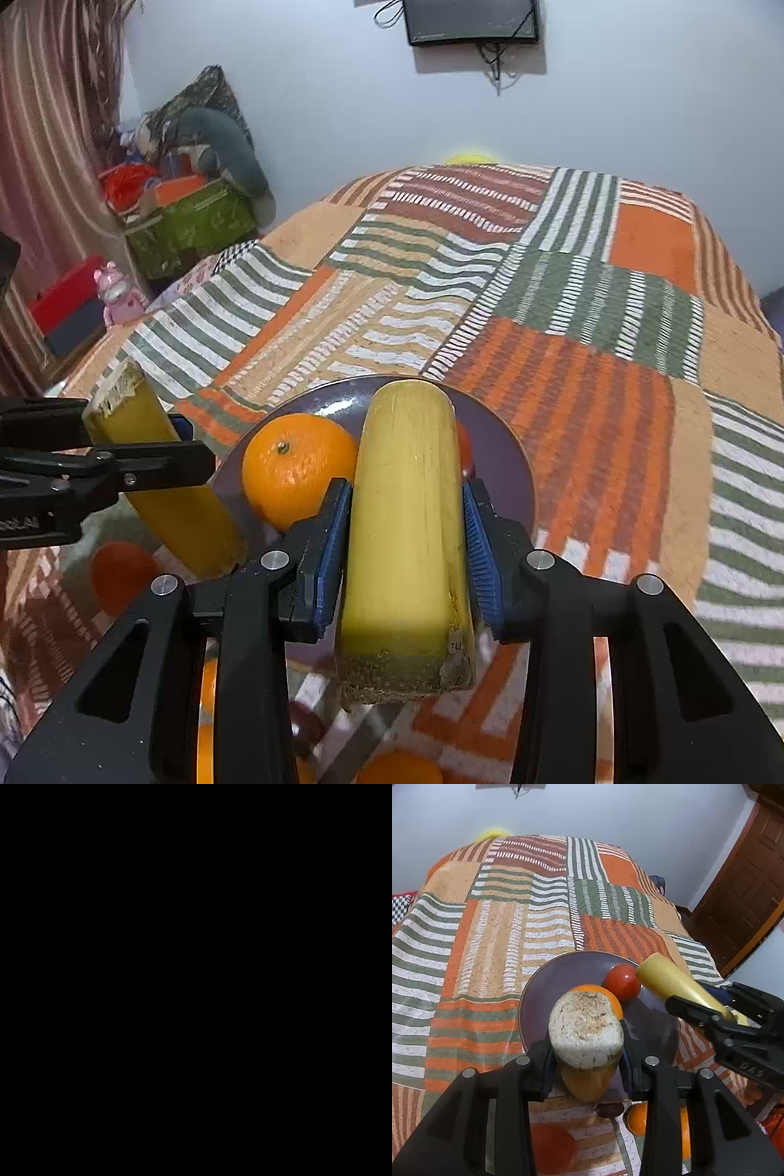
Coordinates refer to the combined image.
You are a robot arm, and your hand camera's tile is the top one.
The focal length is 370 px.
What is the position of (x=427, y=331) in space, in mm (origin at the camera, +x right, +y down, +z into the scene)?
(29, -51, 306)

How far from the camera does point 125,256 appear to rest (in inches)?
50.89

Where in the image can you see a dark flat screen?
(470, 22)

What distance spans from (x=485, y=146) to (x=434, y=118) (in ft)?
0.655

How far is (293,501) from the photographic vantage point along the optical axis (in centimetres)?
17.2

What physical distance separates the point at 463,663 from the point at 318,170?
5.133 feet

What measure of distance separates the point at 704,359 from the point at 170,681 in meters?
0.402

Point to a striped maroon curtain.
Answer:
[22,132]

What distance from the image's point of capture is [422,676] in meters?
0.062

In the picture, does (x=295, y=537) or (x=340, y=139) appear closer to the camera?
(x=295, y=537)

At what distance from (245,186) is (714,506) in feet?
5.531

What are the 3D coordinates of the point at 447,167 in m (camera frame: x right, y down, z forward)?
(0.084, -0.346, 0.494)

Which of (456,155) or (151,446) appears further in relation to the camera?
(456,155)

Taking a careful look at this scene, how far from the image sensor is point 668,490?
17.4cm

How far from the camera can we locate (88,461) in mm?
93

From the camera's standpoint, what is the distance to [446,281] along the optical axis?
368 millimetres

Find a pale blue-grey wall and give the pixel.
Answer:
(623, 150)

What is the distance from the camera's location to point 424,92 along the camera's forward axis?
927 mm

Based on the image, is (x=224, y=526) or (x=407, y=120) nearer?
(x=224, y=526)

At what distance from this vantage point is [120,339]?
333 mm
